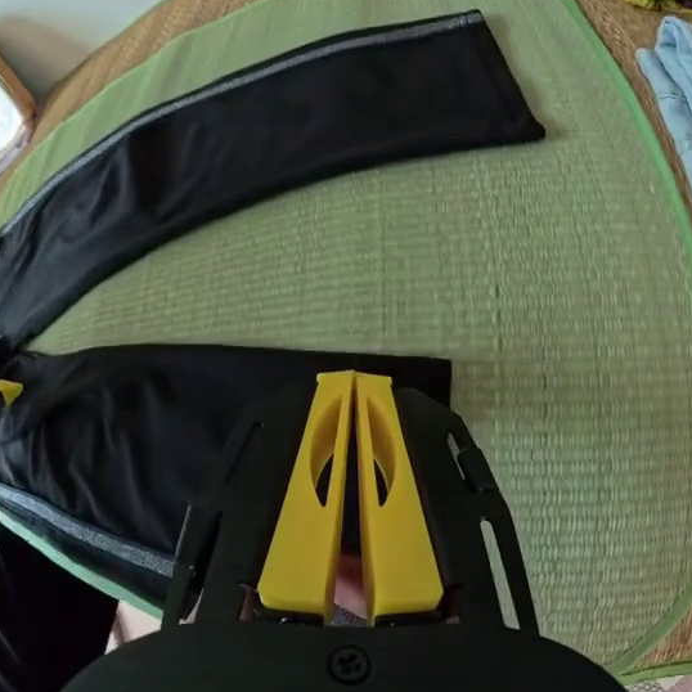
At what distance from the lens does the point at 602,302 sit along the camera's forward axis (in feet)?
0.533

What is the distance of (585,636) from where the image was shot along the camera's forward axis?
12.2cm

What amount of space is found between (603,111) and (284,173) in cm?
23.2

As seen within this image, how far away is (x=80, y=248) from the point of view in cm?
33.6

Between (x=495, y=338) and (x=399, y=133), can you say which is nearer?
(x=495, y=338)

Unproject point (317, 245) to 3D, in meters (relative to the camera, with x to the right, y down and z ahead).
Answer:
(-0.019, -0.065, 0.229)

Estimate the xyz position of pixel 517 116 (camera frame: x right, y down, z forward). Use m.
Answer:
(0.111, -0.154, 0.198)

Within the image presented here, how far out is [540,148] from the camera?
19.2cm

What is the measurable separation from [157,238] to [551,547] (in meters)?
0.358

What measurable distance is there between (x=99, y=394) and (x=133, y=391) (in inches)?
1.80

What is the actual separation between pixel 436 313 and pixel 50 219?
533 mm

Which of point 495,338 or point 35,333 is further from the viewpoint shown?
point 35,333

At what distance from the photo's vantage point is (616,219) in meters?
0.167

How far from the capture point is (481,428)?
171 millimetres

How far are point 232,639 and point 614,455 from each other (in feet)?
0.599

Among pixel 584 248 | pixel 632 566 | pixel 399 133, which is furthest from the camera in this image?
pixel 399 133

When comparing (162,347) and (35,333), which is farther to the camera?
(35,333)

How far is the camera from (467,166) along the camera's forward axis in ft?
0.676

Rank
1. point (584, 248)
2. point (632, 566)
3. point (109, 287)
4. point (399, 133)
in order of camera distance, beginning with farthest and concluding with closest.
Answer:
point (109, 287) > point (399, 133) > point (584, 248) > point (632, 566)

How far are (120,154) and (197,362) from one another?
0.299 metres

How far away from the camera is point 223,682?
1.41 inches

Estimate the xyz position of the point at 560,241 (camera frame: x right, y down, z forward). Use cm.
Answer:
(11.9, -6.1, 17.7)

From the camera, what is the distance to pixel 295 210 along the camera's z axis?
24.2 centimetres
